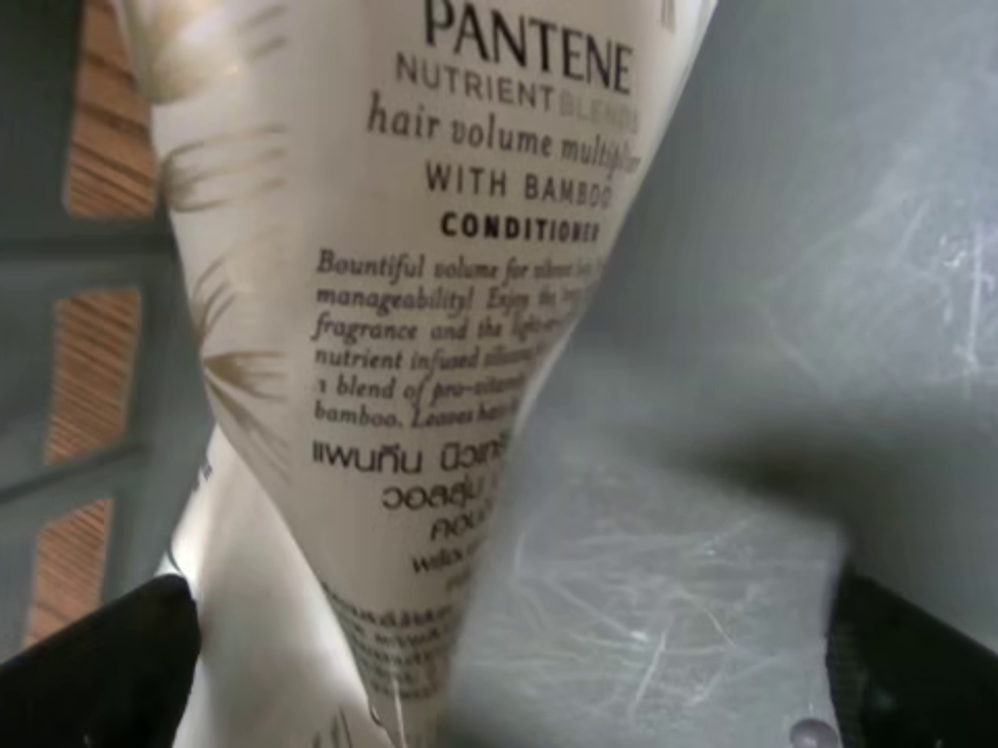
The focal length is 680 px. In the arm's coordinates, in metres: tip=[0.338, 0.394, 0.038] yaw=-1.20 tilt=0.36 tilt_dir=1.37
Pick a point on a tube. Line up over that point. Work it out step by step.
Tube: at (408, 142)
Spot straight below the gripper: (530, 555)
Error right in the image: about 0.003 m
Error up in the image: about 0.061 m
Image right, in the arm's axes = (cos(yaw), sin(yaw)) = (cos(-1.20), sin(-1.20)) = (0.362, -0.932)
Image up, in the arm's axes = (-sin(yaw), cos(yaw)) = (0.932, 0.362)
Move = error right * image right + error up * image up = 0.003 * (0.362, -0.932) + 0.061 * (0.932, 0.362) = (0.058, 0.019) m
New position = tip + move = (0.338, 0.394) + (0.058, 0.019) = (0.396, 0.413) m
Length of the move = sqrt(0.058^2 + 0.019^2) = 0.061 m
Already lined up (within 0.02 m)? 0.061 >= 0.02, so no
